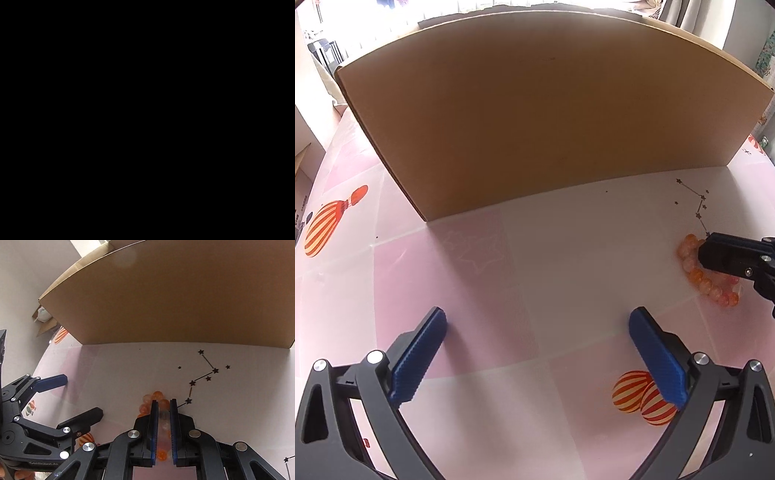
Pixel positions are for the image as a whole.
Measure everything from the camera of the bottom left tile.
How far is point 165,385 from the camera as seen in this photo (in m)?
0.137

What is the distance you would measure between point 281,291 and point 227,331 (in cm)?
6.4

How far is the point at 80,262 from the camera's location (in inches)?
8.01

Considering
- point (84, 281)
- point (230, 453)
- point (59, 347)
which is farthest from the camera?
point (59, 347)

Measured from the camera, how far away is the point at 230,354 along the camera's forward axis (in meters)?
0.125

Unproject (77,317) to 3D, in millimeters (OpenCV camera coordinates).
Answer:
(-87, -53, 164)

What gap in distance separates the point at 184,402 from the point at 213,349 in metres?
0.059

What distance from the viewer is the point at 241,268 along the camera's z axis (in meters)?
0.062

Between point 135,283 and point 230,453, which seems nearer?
point 230,453

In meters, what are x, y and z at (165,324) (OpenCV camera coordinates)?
(0.016, -0.033, 0.136)

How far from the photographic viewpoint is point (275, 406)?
8.2 cm

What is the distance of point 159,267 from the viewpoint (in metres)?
0.083

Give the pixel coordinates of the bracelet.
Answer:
(155, 397)

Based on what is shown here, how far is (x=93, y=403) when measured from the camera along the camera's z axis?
162 mm

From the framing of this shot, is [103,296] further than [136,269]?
Yes

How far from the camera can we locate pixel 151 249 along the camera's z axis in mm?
72

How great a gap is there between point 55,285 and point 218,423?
0.890 ft

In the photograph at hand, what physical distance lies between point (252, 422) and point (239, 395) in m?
0.026
